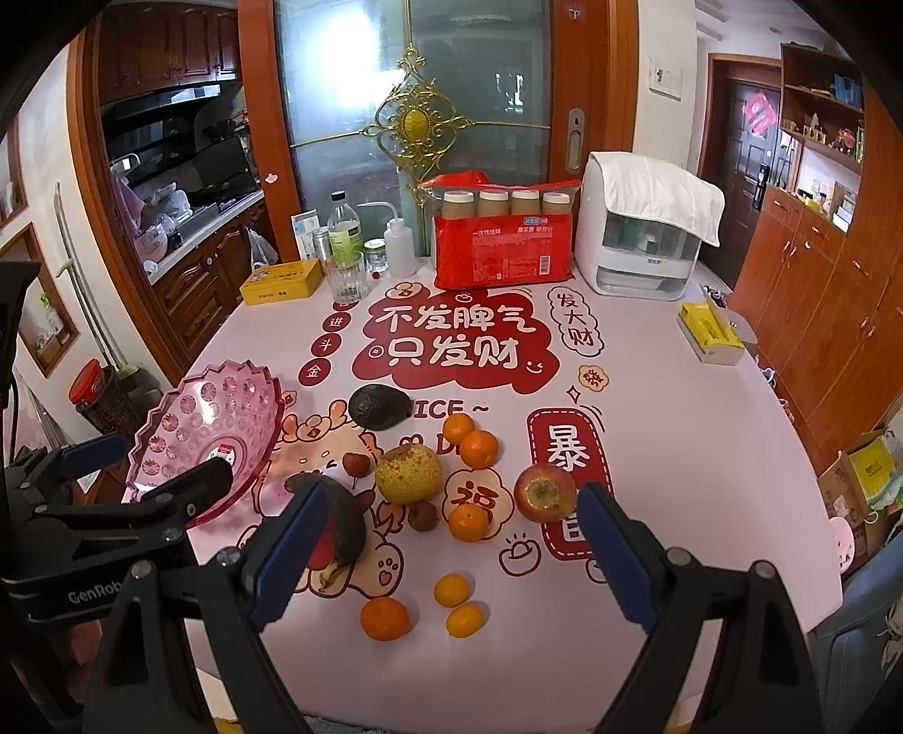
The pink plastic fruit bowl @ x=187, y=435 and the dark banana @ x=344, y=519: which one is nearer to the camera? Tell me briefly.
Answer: Closer: the dark banana
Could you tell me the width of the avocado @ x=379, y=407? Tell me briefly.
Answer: 2.9 inches
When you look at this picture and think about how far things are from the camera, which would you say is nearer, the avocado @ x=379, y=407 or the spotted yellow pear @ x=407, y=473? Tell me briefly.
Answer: The spotted yellow pear is closer to the camera.
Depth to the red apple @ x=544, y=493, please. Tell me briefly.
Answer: I'd say 12.6 inches.
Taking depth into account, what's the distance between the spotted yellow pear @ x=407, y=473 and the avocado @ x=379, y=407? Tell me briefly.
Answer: Close to 4.3 inches.
